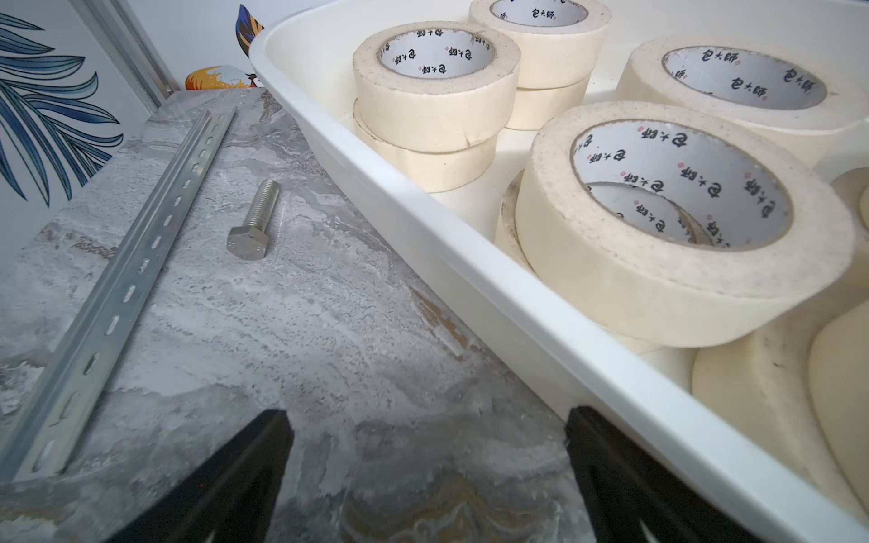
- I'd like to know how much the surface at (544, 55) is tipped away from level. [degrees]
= 85
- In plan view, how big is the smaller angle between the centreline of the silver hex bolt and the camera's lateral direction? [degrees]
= 90
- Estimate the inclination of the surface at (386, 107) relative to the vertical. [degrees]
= 0
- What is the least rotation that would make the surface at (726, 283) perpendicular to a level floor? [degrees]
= 86
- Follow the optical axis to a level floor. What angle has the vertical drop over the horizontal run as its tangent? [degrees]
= 54
